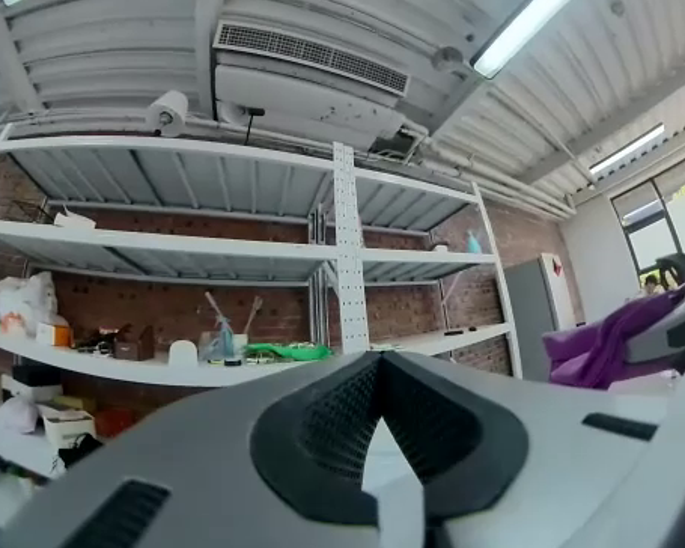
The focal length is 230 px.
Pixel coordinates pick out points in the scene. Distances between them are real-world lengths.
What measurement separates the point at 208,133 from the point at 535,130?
3276 millimetres

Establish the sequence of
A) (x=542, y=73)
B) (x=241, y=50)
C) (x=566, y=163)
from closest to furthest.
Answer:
(x=241, y=50) → (x=542, y=73) → (x=566, y=163)

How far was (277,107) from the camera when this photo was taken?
132.5cm

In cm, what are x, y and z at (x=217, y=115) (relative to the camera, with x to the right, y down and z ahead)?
(-97.5, -113.7, 137.6)

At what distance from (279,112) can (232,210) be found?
2.512 feet

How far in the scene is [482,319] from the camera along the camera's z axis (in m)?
1.93

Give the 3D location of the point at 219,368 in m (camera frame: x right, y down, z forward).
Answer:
(-0.400, 0.307, 0.693)

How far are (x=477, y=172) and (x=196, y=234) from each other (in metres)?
2.66

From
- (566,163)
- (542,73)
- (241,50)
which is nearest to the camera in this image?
(241,50)

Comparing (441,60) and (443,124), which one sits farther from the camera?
(443,124)

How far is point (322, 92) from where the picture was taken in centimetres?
123.1

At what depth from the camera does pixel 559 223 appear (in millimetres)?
3384

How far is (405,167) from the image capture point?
195.1cm

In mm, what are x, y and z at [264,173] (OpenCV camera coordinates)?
(-397, -481, 1042)

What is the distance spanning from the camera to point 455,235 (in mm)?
2089

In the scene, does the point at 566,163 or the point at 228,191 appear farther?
the point at 566,163

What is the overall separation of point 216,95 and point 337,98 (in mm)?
837

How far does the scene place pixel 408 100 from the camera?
1.57 metres

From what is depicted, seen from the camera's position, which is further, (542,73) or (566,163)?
(566,163)

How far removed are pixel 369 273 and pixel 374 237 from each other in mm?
492

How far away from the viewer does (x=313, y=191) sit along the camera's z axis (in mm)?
1215

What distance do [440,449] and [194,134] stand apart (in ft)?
7.03

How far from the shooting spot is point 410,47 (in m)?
1.10
